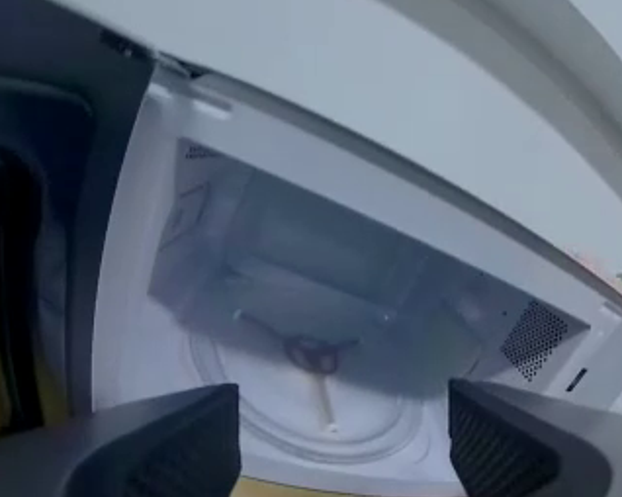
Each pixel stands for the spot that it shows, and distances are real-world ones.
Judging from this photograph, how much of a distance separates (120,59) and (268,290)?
32.7cm

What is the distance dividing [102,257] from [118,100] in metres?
0.066

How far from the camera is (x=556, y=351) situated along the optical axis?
177 mm

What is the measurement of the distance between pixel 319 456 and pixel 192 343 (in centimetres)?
14.1

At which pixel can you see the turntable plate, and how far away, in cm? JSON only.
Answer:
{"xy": [325, 402], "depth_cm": 25.1}

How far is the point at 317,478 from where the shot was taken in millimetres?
190

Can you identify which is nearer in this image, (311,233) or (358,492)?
(358,492)

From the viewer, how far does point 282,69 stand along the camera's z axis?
0.107 meters

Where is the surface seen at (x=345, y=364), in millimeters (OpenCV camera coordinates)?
(37, 130, 314)

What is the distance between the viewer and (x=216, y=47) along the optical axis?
0.337ft

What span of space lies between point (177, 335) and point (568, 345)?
31.7cm

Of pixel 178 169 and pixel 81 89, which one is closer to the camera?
pixel 81 89

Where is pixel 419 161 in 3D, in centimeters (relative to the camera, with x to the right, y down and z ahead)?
(4.5, -3.7, 11.6)

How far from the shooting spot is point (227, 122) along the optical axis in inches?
4.50

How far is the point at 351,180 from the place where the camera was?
0.123m

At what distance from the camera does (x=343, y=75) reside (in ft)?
0.359

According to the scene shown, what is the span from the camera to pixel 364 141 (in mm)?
118
